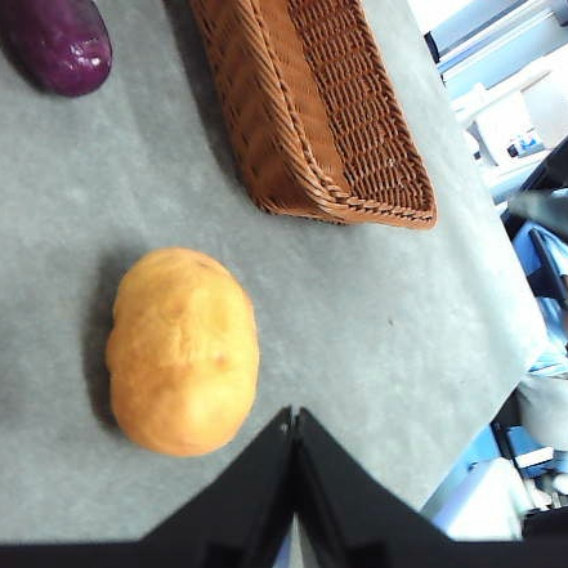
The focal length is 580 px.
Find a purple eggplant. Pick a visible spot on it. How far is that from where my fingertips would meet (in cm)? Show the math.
Where the fingertips would meet: pixel (292, 428), depth ~ 13.3 cm
Purple eggplant: pixel (58, 41), depth ~ 25.2 cm
Forward = object depth - fingertip depth = 25.2 - 13.3 = 11.9 cm
Right of the fingertips ~ -10.0 cm
Down from the fingertips ~ -14.2 cm
Straight-line distance = sqrt(forward**2 + right**2 + down**2) = sqrt(11.9**2 + (-10.0)**2 + (-14.2)**2) = 21.1 cm
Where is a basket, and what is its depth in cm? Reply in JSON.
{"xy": [322, 142], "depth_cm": 48.3}
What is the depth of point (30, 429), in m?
0.214
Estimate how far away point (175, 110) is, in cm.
35.2
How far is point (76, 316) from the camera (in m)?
0.247
